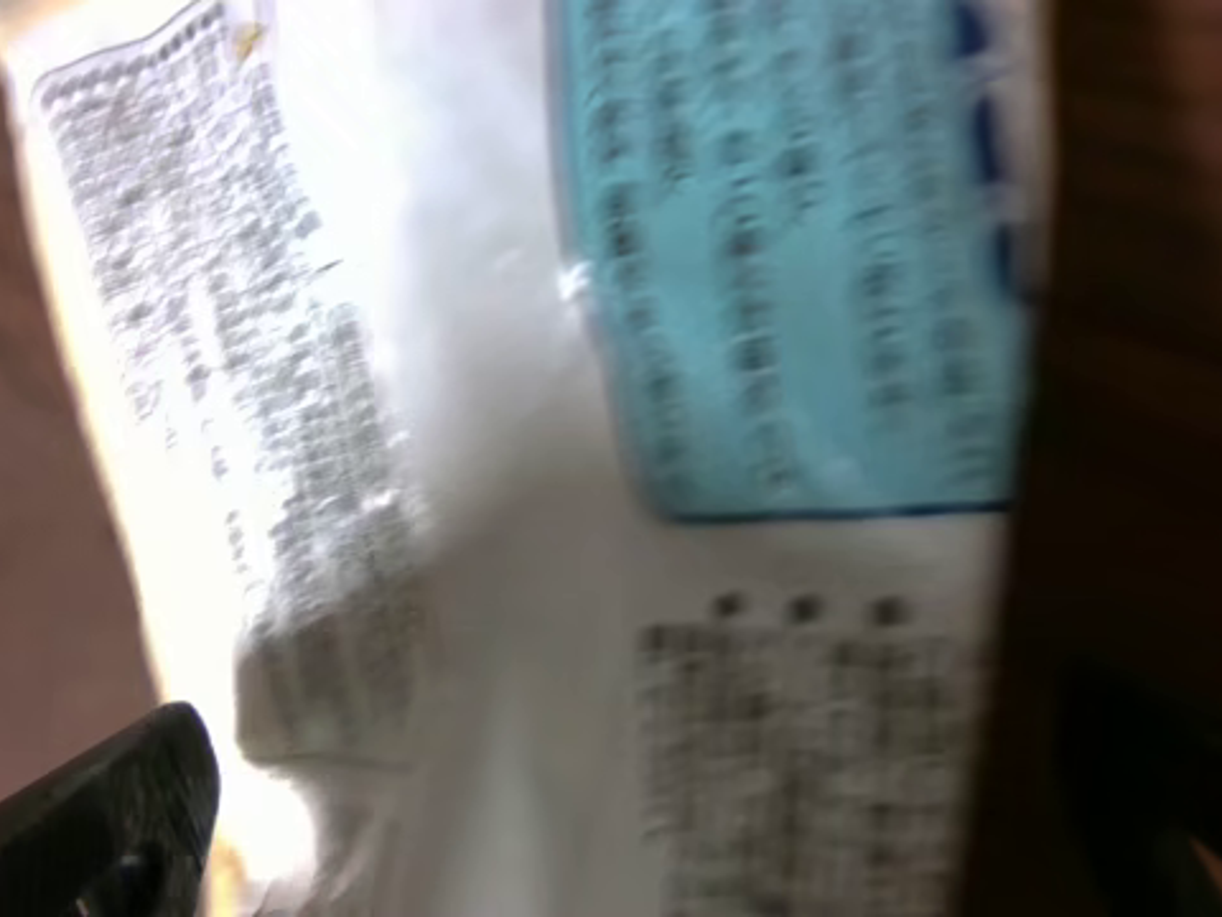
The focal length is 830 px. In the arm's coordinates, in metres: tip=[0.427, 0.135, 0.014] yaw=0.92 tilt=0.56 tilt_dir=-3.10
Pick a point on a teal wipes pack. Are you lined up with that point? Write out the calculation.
Teal wipes pack: at (785, 156)
Where the gripper would land: (609, 757)
Gap right in the image ≈ 0.024 m
Gap up in the image ≈ 0.058 m
Image right, in the arm's axes = (cos(yaw), sin(yaw)) = (cos(0.92), sin(0.92)) = (0.606, 0.796)
Image up, in the arm's axes = (-sin(yaw), cos(yaw)) = (-0.796, 0.606)
Move = gap right × image right + gap up × image up = 0.024 × (0.606, 0.796) + 0.058 × (-0.796, 0.606) = (-0.032, 0.054) m
New position = tip + move = (0.427, 0.135) + (-0.032, 0.054) = (0.395, 0.189) m
Distance to move = √((-0.032)² + 0.054²) = 0.063 m
Lined up (within 0.02 m)? 0.063 ≥ 0.02, so no
